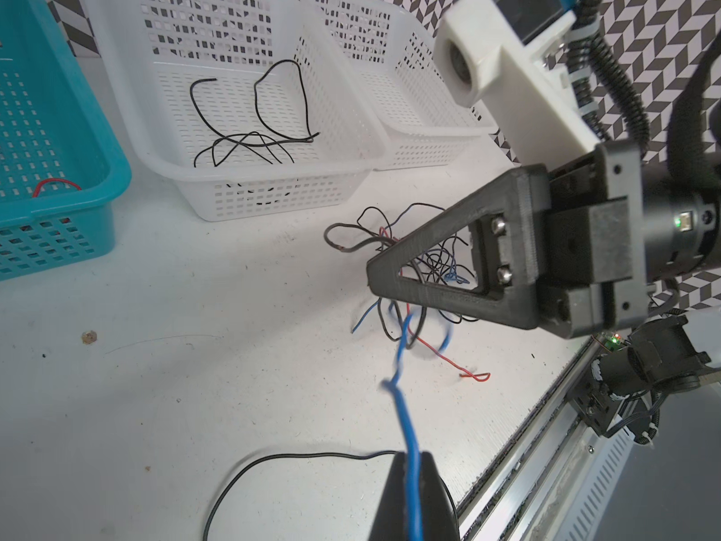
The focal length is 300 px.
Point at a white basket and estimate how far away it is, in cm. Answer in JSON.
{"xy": [167, 43], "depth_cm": 45.4}
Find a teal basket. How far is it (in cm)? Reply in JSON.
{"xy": [53, 222], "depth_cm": 23.7}
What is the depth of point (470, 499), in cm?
33.5
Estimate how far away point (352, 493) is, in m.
0.29
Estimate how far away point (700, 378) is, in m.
0.37
